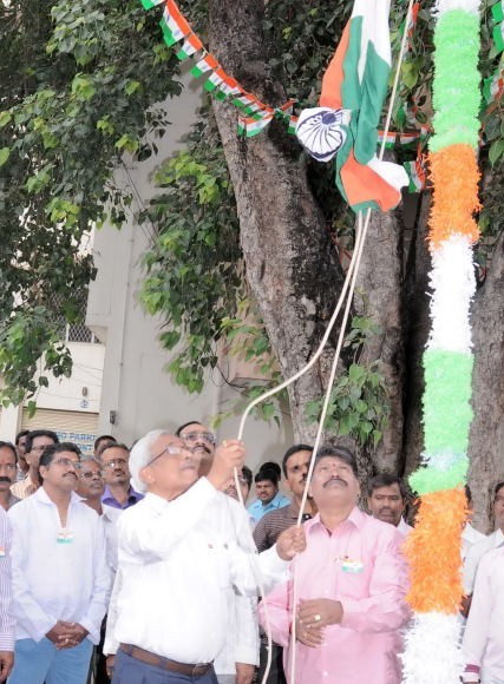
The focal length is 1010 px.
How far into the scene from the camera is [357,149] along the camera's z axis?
3966 mm

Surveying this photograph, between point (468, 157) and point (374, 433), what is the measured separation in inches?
125

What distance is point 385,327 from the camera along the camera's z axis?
7.05 m

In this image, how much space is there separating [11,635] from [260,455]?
7.84 m

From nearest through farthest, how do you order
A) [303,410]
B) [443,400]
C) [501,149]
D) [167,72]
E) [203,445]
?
[443,400]
[203,445]
[501,149]
[303,410]
[167,72]

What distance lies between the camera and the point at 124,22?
761cm

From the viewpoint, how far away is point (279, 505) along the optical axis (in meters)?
7.73

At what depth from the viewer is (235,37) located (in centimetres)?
784

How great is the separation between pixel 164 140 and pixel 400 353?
597cm

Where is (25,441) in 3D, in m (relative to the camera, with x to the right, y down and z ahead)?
(-1.72, 0.76, 7.55)

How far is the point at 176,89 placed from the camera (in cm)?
849

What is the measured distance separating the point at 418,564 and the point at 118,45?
5567 mm

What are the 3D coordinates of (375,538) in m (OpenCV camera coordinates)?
(0.55, 0.87, 4.51)

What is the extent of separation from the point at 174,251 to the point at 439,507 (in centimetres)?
528

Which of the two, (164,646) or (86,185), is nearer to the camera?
(164,646)

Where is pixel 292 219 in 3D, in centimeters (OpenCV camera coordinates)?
(29, -89, 745)

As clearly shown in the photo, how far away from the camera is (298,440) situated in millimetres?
7091

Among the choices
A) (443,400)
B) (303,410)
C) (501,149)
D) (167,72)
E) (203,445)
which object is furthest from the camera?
(167,72)

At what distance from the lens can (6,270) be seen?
30.5 feet

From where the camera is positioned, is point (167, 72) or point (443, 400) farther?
point (167, 72)

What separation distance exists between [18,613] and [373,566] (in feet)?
6.45

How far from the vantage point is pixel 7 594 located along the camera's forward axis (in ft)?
15.6

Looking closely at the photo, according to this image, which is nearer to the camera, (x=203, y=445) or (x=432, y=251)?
(x=432, y=251)
